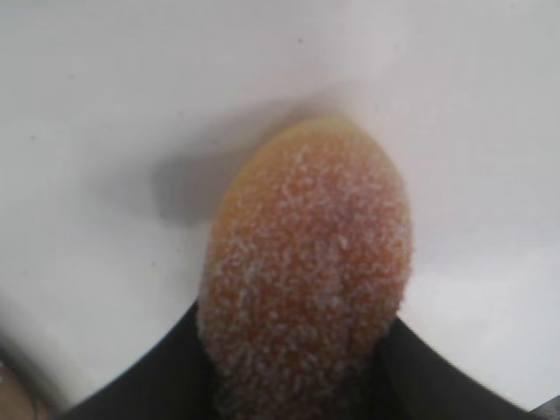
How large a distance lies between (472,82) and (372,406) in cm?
7.5

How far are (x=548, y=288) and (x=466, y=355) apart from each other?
0.129 ft

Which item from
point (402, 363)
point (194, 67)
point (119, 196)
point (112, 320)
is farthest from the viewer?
point (112, 320)

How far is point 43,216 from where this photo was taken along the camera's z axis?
0.13 m

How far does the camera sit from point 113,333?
0.16 metres

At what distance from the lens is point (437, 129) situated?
0.358 feet

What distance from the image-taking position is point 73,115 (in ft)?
0.36

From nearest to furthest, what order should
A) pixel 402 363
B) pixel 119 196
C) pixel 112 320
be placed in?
pixel 402 363
pixel 119 196
pixel 112 320

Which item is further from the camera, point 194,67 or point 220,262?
point 194,67

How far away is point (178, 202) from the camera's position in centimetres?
12.4

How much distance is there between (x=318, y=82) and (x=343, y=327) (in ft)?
0.19

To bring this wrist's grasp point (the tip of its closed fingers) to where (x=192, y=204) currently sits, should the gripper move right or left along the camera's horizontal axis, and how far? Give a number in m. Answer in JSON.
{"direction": "left", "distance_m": 0.028}

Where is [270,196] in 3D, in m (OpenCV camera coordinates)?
(-0.002, 0.000, 0.082)

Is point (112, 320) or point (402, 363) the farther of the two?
point (112, 320)

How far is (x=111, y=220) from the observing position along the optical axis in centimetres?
12.9

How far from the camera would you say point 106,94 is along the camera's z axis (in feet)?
0.35

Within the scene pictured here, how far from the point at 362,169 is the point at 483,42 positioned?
0.140ft

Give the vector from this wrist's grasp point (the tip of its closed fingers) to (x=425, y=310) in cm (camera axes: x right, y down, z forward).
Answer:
(4.7, 0.7, 2.6)

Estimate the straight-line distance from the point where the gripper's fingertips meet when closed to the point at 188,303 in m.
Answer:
0.04

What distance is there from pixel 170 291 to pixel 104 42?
81 mm

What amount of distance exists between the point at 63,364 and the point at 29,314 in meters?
0.03

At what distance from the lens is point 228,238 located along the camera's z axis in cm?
8.2

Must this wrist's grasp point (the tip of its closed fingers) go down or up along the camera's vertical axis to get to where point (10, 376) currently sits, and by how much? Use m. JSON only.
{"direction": "down", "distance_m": 0.039}

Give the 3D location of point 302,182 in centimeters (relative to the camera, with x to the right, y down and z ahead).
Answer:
(0.4, -0.3, 8.2)

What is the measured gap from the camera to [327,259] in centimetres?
7.8

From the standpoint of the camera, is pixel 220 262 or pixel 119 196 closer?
pixel 220 262

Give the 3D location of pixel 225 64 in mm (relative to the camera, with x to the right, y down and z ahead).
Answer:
(-13, -31, 101)
